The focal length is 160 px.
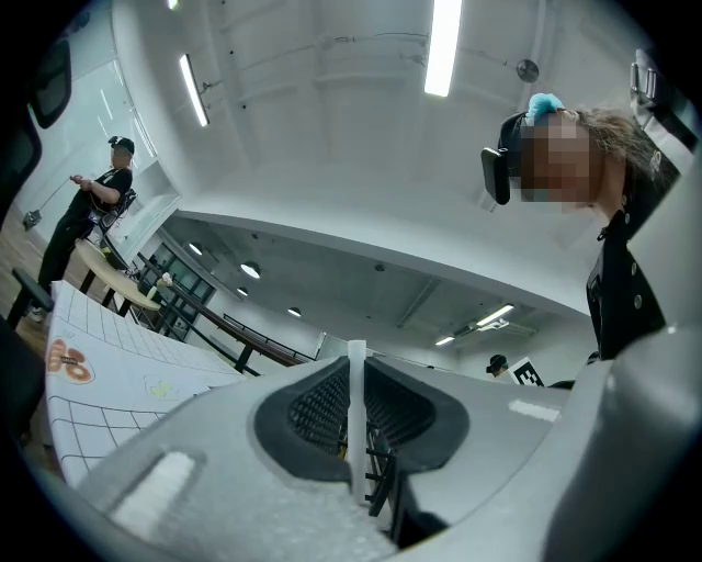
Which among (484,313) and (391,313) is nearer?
(484,313)

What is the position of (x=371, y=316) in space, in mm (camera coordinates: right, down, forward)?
(636, 1501, 6120)

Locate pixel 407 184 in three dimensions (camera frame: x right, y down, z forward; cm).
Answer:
(76.0, -131.8, 214.4)

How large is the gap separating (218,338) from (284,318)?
10.466 feet

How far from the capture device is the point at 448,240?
1.626 m

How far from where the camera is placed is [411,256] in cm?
150.4

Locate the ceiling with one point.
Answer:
(329, 109)

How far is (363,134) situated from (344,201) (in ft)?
3.672

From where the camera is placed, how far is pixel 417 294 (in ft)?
14.120

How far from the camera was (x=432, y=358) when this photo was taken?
5.582 meters

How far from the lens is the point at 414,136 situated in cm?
174.6

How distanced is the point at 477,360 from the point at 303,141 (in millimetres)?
7750

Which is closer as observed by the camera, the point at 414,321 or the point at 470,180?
the point at 470,180

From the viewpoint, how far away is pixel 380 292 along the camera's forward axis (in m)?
4.756

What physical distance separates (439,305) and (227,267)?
7.387m

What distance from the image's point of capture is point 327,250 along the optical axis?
13.089 feet

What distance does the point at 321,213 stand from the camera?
1857 millimetres

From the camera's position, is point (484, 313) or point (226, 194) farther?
point (484, 313)
